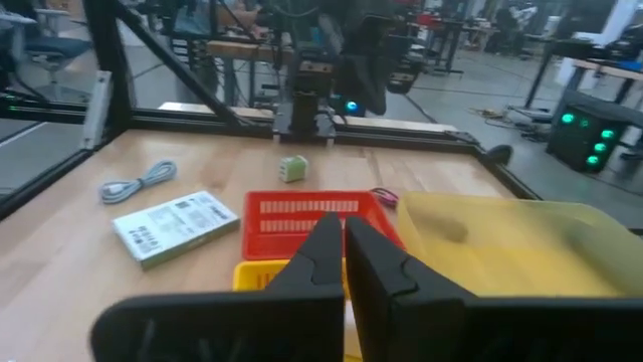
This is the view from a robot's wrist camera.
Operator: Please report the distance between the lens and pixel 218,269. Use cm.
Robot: 34.3 cm
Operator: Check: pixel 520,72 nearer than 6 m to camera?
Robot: yes
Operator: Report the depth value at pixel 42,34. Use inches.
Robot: 108.6 in
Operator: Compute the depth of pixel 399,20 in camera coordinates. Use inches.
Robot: 16.5 in
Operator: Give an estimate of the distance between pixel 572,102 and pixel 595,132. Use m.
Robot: 0.444 m
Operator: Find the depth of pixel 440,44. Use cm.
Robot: 462.2 cm
